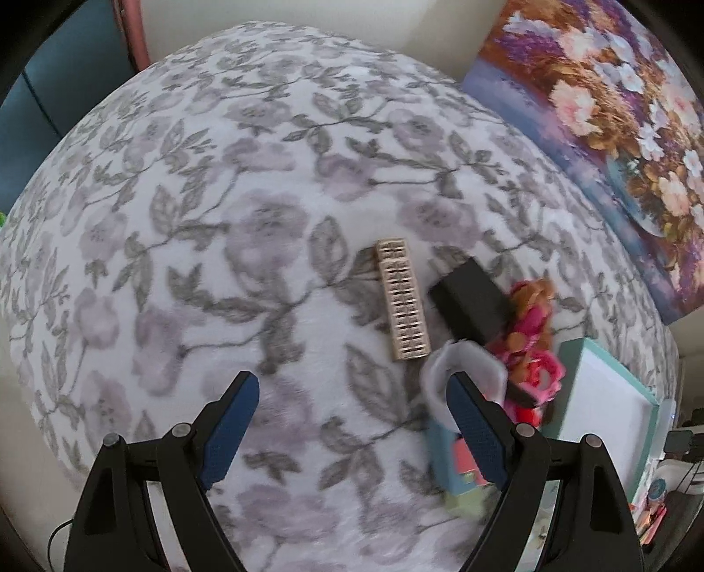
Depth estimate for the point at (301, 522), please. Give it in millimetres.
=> About 135 mm
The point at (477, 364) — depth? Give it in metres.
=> About 0.149 m
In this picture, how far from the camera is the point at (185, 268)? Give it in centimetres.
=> About 16.9 cm
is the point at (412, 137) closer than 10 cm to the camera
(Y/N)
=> N
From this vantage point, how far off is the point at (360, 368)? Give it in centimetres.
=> About 16.9 cm
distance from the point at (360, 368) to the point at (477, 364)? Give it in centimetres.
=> About 7.4 cm
